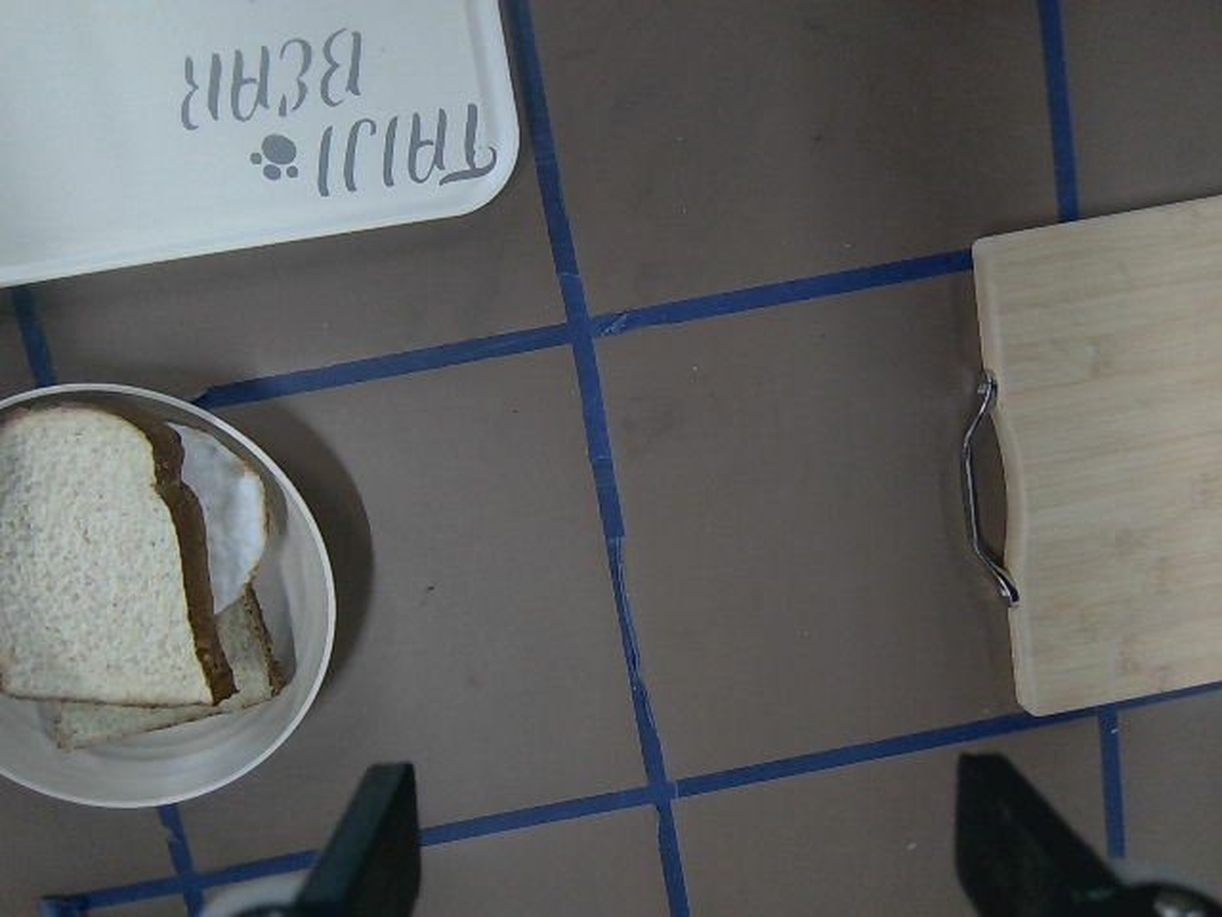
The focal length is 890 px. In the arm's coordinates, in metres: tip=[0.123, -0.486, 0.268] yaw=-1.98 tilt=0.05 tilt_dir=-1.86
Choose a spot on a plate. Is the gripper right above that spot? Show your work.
Plate: at (167, 765)
Where the gripper would land: (612, 519)
Error right in the picture ≈ -0.218 m
Error up in the picture ≈ -0.111 m
Picture right, in the arm's axes = (cos(yaw), sin(yaw)) = (cos(-1.98), sin(-1.98)) = (-0.398, -0.917)
Picture up, in the arm's axes = (-sin(yaw), cos(yaw)) = (0.917, -0.398)
Move = error right × picture right + error up × picture up = -0.218 × (-0.398, -0.917) + (-0.111) × (0.917, -0.398) = (-0.015, 0.244) m
Target = tip + move = (0.123, -0.486) + (-0.015, 0.244) = (0.108, -0.242) m
Distance to move = √((-0.015)² + 0.244²) = 0.244 m
Lined up (within 0.02 m)? 0.244 ≥ 0.02, so no
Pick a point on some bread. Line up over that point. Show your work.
Bread: at (107, 619)
Where the gripper would land: (612, 519)
Error right in the picture ≈ -0.223 m
Error up in the picture ≈ -0.030 m
Picture right, in the arm's axes = (cos(yaw), sin(yaw)) = (cos(-1.98), sin(-1.98)) = (-0.398, -0.917)
Picture up, in the arm's axes = (-sin(yaw), cos(yaw)) = (0.917, -0.398)
Move = error right × picture right + error up × picture up = -0.223 × (-0.398, -0.917) + (-0.030) × (0.917, -0.398) = (0.061, 0.216) m
Target = tip + move = (0.123, -0.486) + (0.061, 0.216) = (0.184, -0.270) m
Distance to move = √(0.061² + 0.216²) = 0.224 m
Lined up already (within 0.02 m)? 0.224 ≥ 0.02, so no
